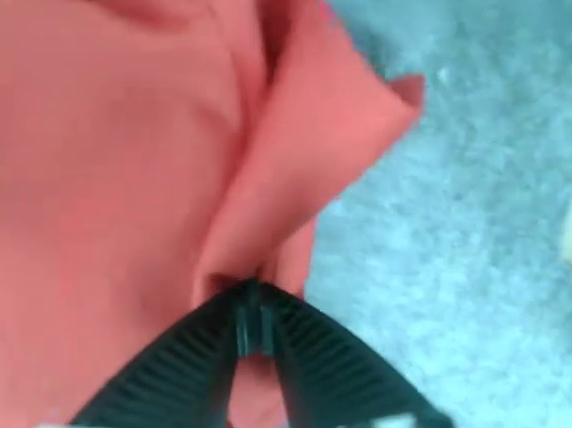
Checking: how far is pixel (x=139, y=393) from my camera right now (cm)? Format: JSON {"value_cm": 8.9}
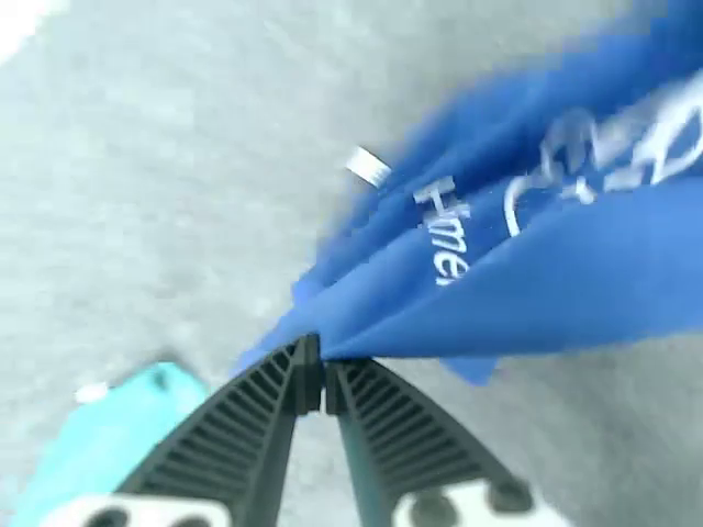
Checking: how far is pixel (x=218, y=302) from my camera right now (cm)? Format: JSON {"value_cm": 26.2}
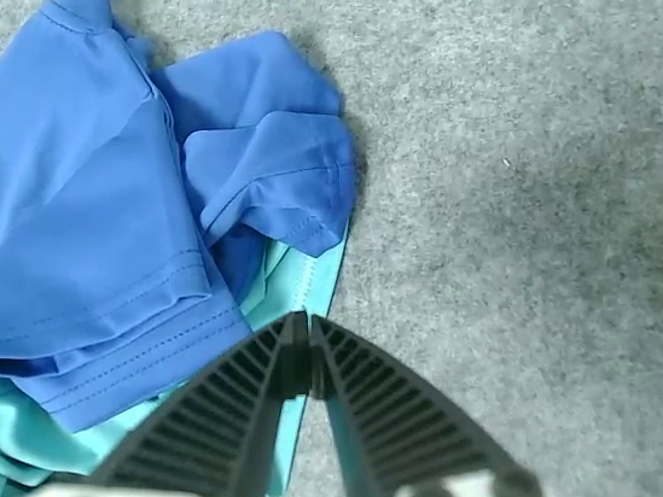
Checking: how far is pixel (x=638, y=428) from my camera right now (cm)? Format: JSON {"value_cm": 16.8}
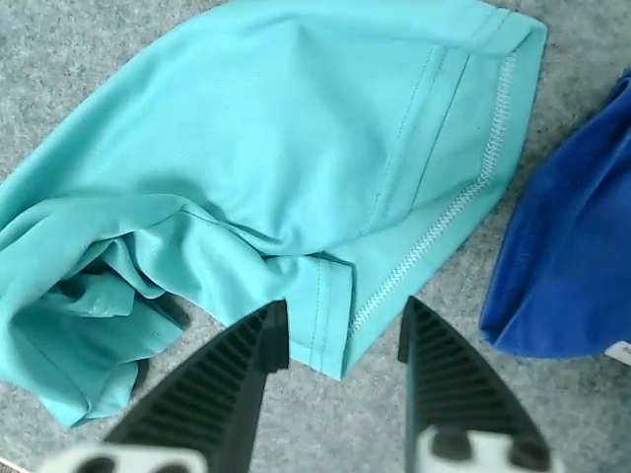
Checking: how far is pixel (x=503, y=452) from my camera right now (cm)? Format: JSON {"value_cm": 7.2}
